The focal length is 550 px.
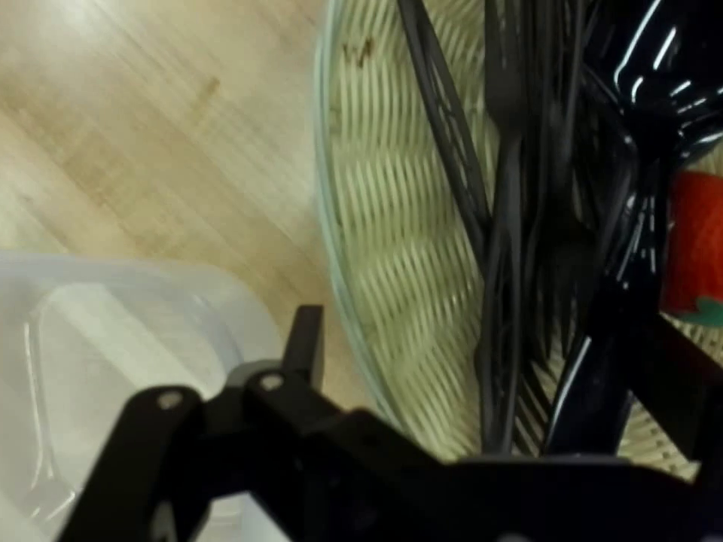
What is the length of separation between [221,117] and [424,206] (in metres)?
0.092

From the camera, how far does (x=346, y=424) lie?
92 mm

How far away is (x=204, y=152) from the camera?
23.2cm

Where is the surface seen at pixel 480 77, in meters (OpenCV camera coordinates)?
(0.044, -0.072, 0.204)

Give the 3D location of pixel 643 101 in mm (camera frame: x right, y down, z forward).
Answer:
(80, -48, 155)

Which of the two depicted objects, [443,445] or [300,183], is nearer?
[443,445]

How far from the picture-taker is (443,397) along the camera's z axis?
199mm

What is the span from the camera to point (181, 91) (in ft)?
0.751

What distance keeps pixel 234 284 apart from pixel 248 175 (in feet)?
0.155

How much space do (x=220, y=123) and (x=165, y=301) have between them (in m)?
0.082

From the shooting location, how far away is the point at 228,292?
0.239 m

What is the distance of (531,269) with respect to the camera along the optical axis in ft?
0.602

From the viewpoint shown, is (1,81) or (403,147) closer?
(403,147)

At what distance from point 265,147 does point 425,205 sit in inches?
2.79

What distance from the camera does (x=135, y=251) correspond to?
0.812ft

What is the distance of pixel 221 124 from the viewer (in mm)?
228

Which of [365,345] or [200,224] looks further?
[200,224]

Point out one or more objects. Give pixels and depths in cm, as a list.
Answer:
- wicker basket (384, 263): 19.2 cm
